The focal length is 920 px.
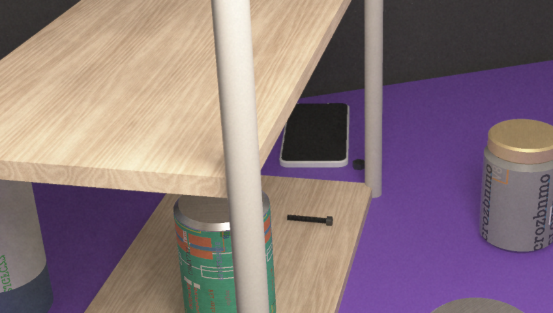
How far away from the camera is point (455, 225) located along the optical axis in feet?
2.89

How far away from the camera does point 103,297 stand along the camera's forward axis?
0.78 m

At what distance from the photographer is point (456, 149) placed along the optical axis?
1019mm

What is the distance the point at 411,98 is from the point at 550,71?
7.97 inches

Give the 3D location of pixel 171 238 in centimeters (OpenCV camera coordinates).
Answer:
(-9.9, 7.7, 86.1)

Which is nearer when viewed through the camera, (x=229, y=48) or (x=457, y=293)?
(x=229, y=48)

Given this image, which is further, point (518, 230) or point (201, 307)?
point (518, 230)

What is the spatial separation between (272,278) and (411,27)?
549mm

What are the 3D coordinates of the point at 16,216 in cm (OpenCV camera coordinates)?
(-20.7, 4.8, 73.1)

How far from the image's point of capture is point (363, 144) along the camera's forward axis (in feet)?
3.42

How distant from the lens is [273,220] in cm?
88.3

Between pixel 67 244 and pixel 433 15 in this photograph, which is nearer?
pixel 67 244

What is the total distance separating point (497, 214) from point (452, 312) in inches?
10.06

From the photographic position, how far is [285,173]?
990 mm

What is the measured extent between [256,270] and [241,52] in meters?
0.12

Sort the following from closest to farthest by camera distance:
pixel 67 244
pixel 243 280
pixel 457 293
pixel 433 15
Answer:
pixel 243 280
pixel 457 293
pixel 67 244
pixel 433 15

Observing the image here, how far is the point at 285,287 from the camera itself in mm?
784

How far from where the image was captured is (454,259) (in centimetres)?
83.0

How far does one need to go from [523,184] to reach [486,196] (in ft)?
0.14

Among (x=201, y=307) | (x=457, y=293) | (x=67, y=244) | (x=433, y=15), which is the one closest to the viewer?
(x=201, y=307)

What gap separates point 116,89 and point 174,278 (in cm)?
28.7

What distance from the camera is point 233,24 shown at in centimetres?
40.4

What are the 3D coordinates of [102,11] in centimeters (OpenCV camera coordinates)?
(-13.2, -11.0, 69.3)
